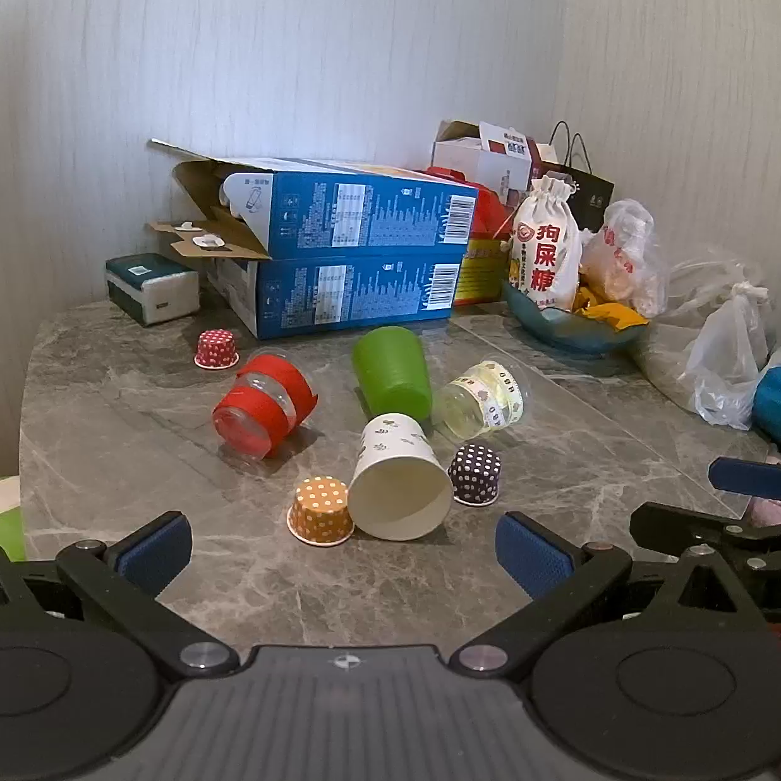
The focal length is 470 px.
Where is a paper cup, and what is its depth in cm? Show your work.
Pixel: (399, 477)
Edge pixels: (354, 466), (452, 491)
Size in the image = √((452 − 354)² + (491 − 466)²) = 101 px
True size ≈ 6.6 cm
Depth = focal length × true size / size in the image = 470 × 6.6 / 101 = 30.7 cm
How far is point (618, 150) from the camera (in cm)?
83.0
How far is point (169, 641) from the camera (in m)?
0.061
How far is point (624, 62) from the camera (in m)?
0.716
